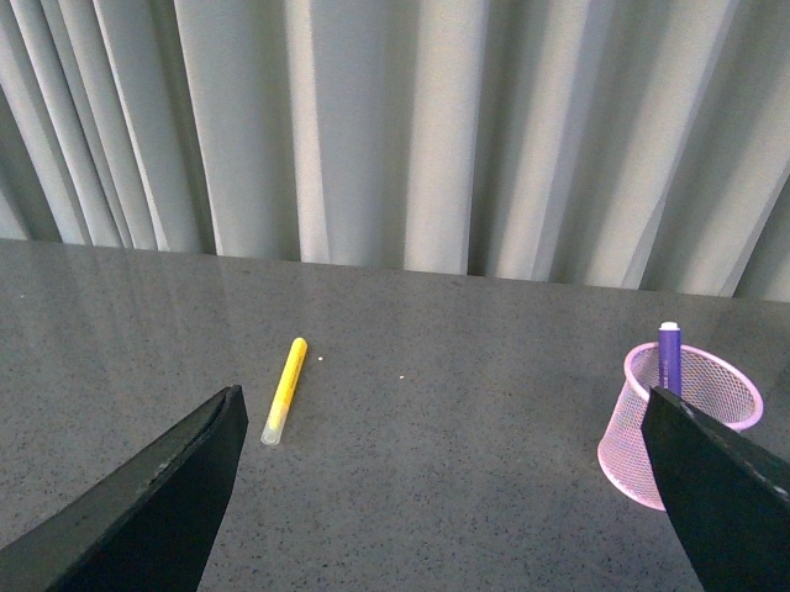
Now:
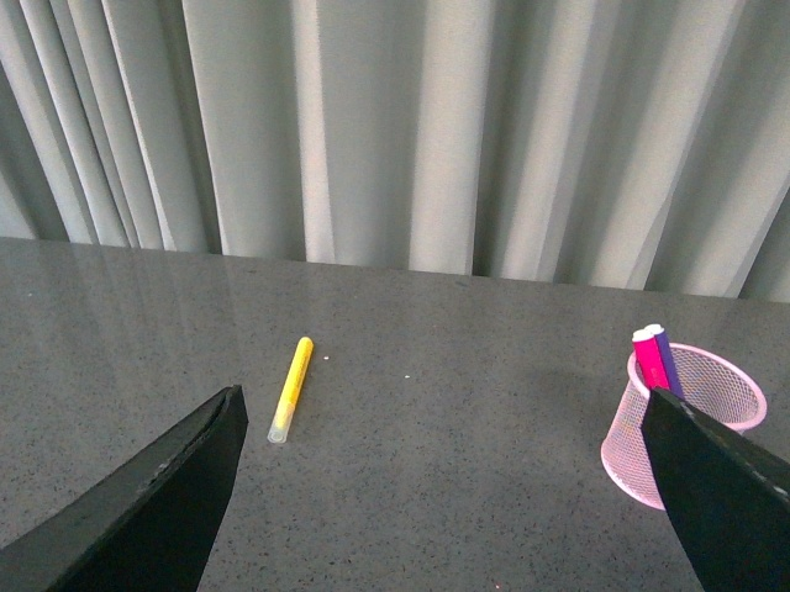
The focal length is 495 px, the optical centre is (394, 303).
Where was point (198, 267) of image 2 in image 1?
[191, 267]
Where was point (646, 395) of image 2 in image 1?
[643, 395]
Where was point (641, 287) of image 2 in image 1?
[636, 287]
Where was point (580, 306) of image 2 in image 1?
[576, 306]
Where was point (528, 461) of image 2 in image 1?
[523, 462]
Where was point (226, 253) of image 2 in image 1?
[220, 253]
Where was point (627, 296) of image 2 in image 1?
[622, 295]
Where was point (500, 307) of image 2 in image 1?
[495, 307]
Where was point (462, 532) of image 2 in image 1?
[456, 533]
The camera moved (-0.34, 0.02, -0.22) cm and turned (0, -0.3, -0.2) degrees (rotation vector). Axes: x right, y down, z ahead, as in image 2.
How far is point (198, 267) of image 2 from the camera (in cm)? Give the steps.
Match in image 1: (191, 267)
Lens distortion: small
Without the rotation = (191, 267) rotated by (0, 0.3, 0.2) degrees = (194, 266)
Shift in x = 194 - 198 = -4 px, too small to triangulate
Estimated depth ~ 67.0 cm
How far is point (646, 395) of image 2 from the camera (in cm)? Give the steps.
Match in image 1: (643, 395)
Lens distortion: small
Without the rotation = (643, 395) rotated by (0, 0.3, 0.2) degrees = (646, 396)
Shift in y = 396 - 395 = 1 px, too small to triangulate
Estimated depth ~ 33.8 cm
